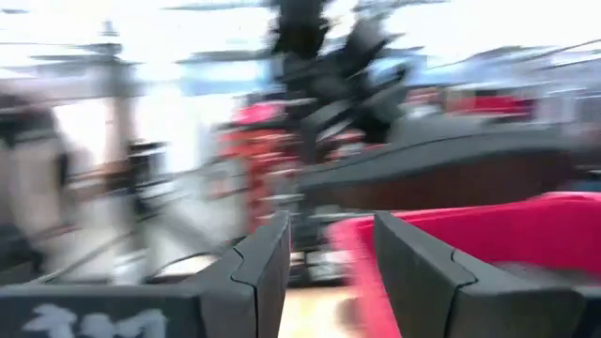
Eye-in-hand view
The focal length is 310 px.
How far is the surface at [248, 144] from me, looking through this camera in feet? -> About 8ft.
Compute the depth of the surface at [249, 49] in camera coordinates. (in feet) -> About 14ft.
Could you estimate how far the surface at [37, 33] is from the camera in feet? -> The depth is 12ft.
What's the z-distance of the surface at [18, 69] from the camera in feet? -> Estimated at 12ft.
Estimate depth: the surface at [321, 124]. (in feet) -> 1ft from the camera.
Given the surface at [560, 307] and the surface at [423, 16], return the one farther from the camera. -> The surface at [423, 16] is deeper.
